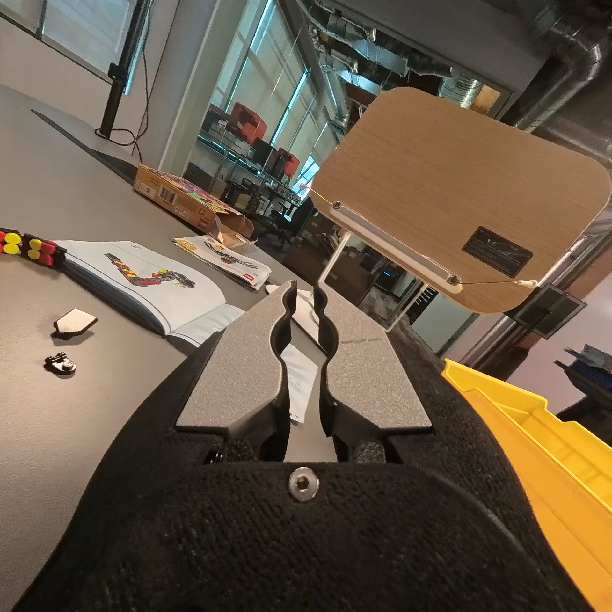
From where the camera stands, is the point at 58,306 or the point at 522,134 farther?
the point at 522,134

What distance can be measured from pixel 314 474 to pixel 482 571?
29 millimetres

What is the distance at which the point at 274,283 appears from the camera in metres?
0.467

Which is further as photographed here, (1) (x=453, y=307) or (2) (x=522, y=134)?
(1) (x=453, y=307)

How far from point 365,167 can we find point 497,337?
455.6 cm

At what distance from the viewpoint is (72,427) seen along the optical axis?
0.126 metres

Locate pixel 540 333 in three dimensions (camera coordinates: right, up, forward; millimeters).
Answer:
(1594, -187, 1746)

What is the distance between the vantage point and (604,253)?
2.073 m

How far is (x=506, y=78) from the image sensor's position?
2073 mm

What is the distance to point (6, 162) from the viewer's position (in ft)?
0.983

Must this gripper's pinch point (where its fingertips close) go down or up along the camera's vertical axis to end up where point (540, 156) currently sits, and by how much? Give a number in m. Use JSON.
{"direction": "up", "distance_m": 0.179}

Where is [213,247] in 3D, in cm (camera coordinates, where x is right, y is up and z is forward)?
(-15.7, 9.9, 43.5)

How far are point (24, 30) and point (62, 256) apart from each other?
128.41 inches

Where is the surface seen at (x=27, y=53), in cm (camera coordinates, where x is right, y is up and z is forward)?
(-215.2, 195.7, 198.7)

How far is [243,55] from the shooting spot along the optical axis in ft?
11.602

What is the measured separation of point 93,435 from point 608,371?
8.426 ft

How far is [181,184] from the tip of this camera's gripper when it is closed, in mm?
474

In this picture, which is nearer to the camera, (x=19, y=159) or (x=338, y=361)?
(x=338, y=361)

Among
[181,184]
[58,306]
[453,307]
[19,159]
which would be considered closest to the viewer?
[58,306]

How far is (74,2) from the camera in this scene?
2079 mm

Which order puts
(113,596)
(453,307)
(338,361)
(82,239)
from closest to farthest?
(113,596)
(338,361)
(82,239)
(453,307)

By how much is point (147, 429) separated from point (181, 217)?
499 millimetres

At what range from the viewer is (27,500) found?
99 millimetres

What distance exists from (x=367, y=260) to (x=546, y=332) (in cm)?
330.9

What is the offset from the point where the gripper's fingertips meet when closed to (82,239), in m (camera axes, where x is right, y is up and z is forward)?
(-0.225, 0.054, 0.105)

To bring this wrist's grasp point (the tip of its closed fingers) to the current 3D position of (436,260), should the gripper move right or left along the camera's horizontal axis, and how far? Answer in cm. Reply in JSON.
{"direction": "right", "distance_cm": 17.7}

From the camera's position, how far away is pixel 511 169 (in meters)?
0.339
